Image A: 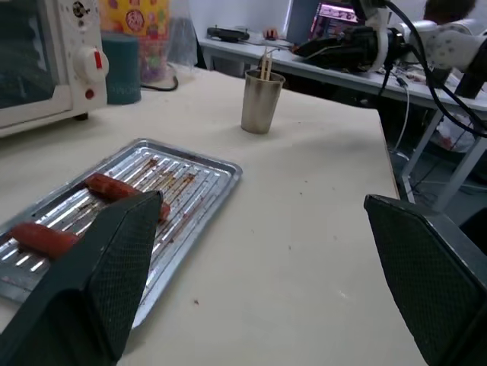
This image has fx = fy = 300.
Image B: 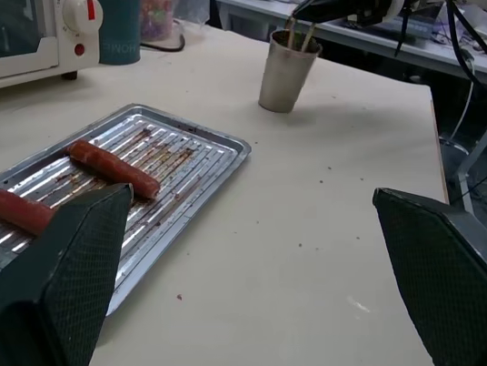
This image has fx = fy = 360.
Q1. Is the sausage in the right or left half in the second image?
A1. Left

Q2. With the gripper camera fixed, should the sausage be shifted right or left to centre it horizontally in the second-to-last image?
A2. Right

